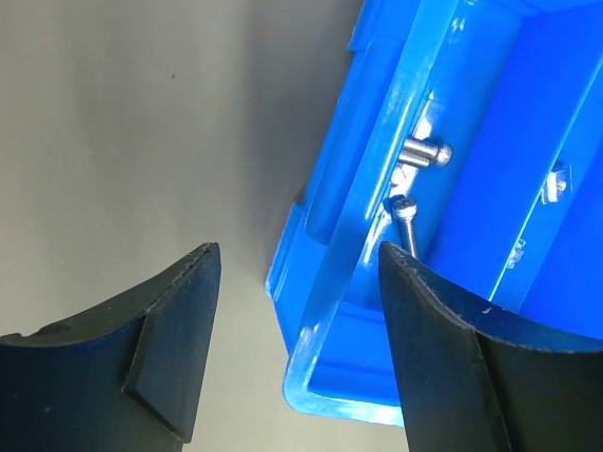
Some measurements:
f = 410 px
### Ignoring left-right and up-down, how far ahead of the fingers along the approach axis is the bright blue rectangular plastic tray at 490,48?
Approximately 4.5 inches.

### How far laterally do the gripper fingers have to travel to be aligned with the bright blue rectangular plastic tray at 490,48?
3.9 inches right.

